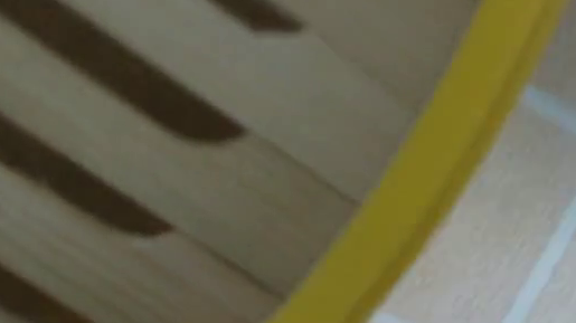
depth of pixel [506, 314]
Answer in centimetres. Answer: ~15.6 centimetres
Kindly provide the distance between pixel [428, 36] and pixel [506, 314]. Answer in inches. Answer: ~2.1 inches
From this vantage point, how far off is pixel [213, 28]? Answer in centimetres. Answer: ~12.6 centimetres
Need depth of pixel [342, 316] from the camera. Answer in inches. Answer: ~3.6 inches
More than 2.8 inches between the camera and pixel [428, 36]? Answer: yes
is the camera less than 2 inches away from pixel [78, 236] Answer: no
